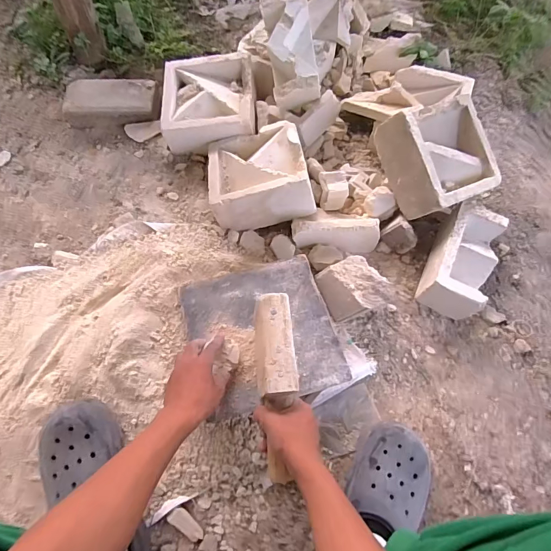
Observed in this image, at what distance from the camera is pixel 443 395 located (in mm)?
686

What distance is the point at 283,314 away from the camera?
21.46 inches

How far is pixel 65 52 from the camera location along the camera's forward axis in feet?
3.209

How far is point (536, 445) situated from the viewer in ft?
2.135

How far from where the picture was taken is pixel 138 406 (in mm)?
606

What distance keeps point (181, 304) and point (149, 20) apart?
78.3 centimetres

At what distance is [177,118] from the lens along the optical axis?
806mm

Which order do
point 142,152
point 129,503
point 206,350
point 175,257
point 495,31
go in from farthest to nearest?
point 495,31 > point 142,152 > point 175,257 > point 206,350 > point 129,503

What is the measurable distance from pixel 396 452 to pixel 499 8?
1.136 m

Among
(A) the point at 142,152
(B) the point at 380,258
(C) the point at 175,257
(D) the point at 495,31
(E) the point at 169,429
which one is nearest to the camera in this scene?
(E) the point at 169,429

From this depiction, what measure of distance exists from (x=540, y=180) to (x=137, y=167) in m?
0.940

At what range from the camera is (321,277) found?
0.724 m

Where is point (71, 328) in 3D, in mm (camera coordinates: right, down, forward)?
(-346, 90, 641)

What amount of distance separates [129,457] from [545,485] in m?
0.659

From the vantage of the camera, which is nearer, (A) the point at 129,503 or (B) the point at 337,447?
(A) the point at 129,503

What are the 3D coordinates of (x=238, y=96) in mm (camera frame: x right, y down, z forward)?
(-82, -401, 849)

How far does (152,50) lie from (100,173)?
34.3 centimetres

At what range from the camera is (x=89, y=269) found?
71.2cm

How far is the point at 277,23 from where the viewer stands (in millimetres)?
768

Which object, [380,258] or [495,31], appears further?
[495,31]

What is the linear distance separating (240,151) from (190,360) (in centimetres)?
48.7

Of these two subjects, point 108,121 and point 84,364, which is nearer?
point 84,364

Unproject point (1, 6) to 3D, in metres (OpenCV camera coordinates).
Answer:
(-0.816, -0.800, 1.125)
